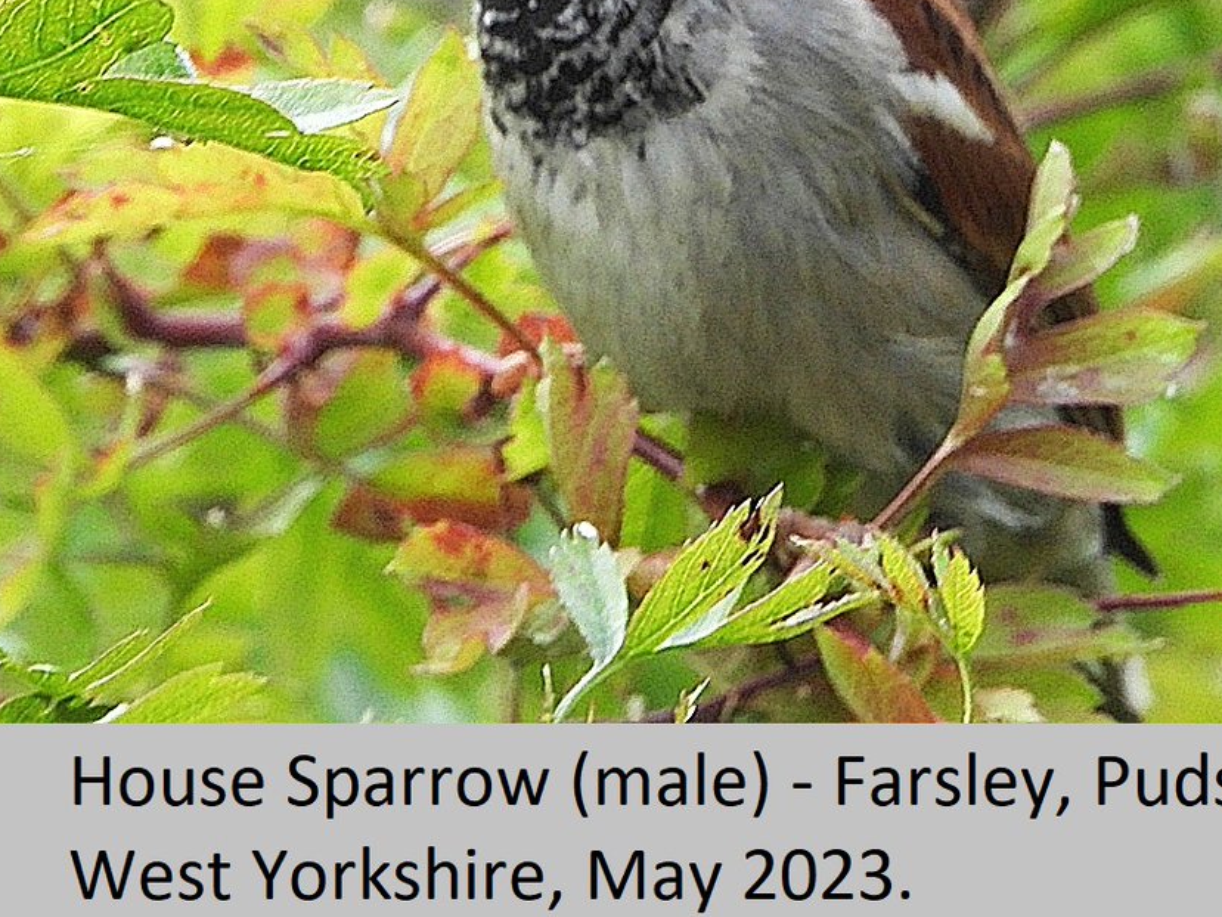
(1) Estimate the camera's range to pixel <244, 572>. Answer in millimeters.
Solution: 403 mm.
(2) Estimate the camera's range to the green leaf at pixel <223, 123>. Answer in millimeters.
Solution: 308 mm.
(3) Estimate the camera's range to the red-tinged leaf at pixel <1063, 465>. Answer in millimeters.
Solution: 344 mm.
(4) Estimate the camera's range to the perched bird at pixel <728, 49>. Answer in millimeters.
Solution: 408 mm.
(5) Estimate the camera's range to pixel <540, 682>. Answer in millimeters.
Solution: 357 mm.
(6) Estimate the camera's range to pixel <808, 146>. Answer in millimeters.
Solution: 410 mm.
